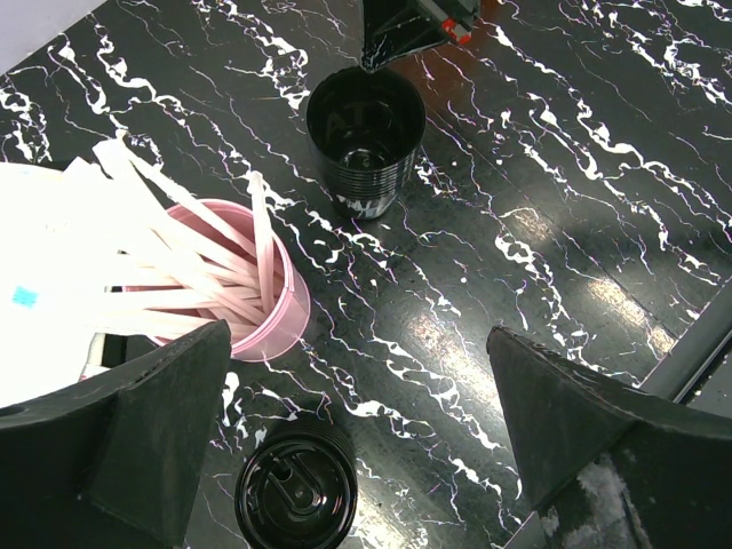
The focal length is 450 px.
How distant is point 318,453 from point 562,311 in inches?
10.88

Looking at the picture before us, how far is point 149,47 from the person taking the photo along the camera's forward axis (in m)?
0.493

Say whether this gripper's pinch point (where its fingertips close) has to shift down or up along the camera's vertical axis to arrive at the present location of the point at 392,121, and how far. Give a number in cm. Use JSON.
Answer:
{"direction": "up", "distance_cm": 14.9}

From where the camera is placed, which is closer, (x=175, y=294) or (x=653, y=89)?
(x=175, y=294)

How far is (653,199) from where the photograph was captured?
47.6cm

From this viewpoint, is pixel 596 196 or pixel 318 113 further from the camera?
pixel 596 196

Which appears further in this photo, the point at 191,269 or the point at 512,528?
the point at 512,528

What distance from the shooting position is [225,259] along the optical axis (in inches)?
13.11

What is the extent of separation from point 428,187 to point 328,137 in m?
0.138

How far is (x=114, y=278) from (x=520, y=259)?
0.365 meters

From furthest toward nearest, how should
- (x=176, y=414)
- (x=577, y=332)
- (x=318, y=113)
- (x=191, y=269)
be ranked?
(x=577, y=332), (x=318, y=113), (x=191, y=269), (x=176, y=414)

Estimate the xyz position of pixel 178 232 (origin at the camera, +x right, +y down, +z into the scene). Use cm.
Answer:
(-12.3, -3.0, 28.9)

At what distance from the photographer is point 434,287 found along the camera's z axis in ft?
1.474

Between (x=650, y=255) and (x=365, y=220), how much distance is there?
0.988 ft

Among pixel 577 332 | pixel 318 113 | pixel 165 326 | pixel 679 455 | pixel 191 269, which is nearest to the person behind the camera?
pixel 679 455

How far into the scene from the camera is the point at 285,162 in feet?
1.544

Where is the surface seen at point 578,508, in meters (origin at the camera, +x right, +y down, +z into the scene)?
(0.043, 0.047, 0.090)

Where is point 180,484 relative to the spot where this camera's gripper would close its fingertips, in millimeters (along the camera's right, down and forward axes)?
(-44, 31, -40)

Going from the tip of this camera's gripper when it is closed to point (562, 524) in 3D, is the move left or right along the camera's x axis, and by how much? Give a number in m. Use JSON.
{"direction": "right", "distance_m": 0.045}

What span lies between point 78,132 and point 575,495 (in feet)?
1.820

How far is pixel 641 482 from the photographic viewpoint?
70 mm

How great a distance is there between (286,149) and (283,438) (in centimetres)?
29.3

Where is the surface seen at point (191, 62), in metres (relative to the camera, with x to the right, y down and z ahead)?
(-0.196, -0.240, 0.491)

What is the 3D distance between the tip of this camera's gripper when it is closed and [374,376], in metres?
0.291

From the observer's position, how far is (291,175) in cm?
46.8

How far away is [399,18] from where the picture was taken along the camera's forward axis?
10.99 inches

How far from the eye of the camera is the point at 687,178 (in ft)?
1.584
